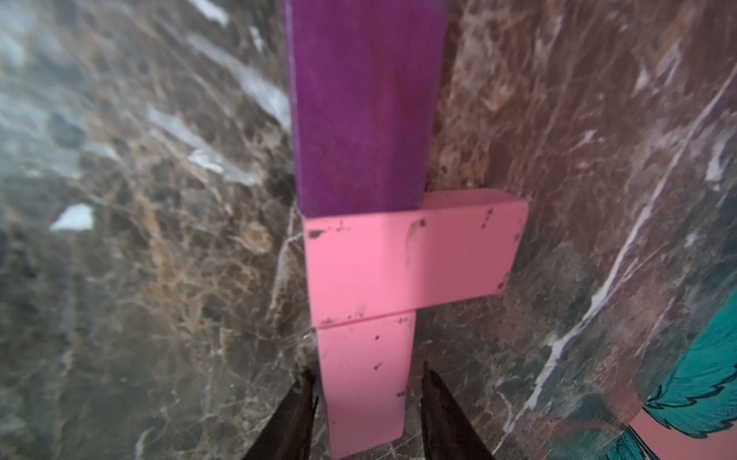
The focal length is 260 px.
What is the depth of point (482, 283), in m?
0.079
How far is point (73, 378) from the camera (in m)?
0.070
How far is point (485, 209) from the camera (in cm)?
6.8
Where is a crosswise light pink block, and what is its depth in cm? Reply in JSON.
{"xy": [390, 264], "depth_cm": 6.6}
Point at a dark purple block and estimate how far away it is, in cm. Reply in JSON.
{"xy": [364, 46], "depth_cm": 4.6}
